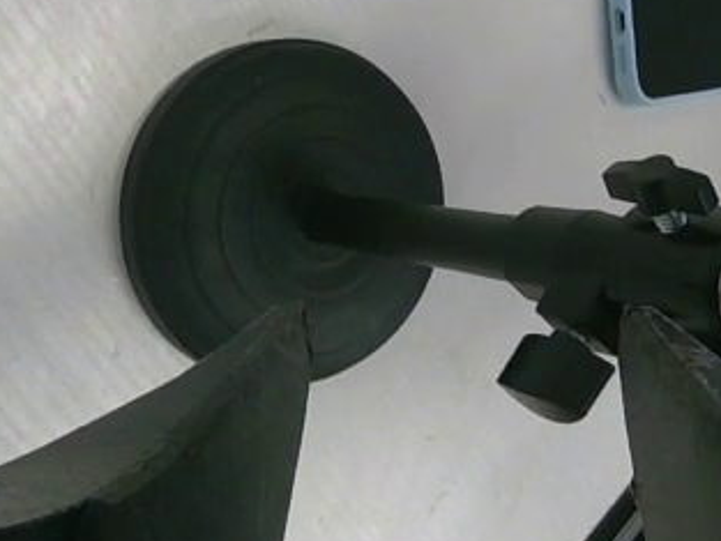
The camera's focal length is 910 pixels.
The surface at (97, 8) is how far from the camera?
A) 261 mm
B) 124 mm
A) 261 mm
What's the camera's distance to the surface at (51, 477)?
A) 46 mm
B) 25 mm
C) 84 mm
C) 84 mm
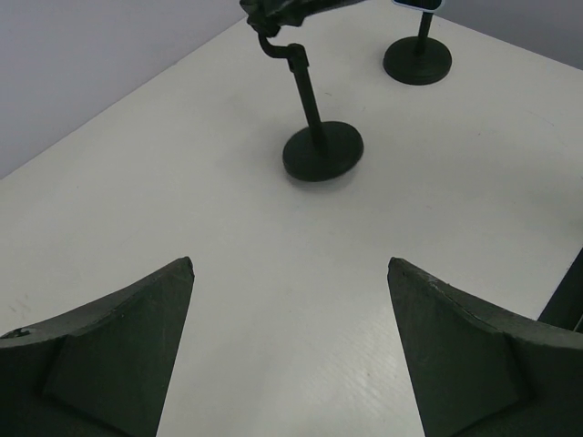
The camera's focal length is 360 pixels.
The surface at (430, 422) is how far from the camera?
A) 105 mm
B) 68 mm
A) 105 mm
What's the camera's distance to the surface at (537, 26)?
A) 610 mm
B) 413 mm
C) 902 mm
A) 610 mm
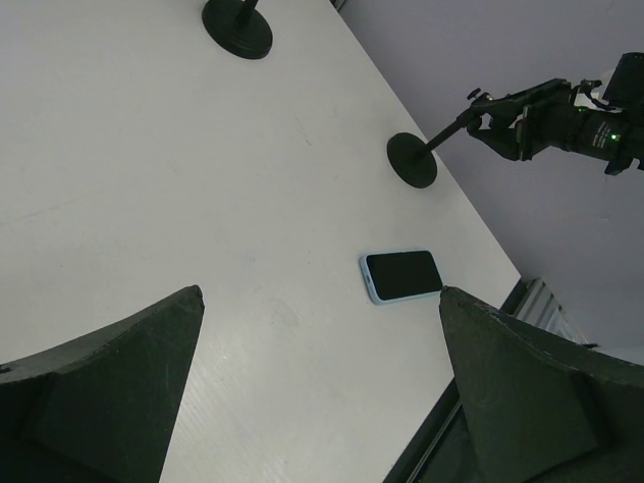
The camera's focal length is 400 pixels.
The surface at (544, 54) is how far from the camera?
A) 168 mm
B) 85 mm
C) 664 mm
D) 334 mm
C) 664 mm
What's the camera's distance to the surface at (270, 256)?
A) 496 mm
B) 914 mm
A) 496 mm
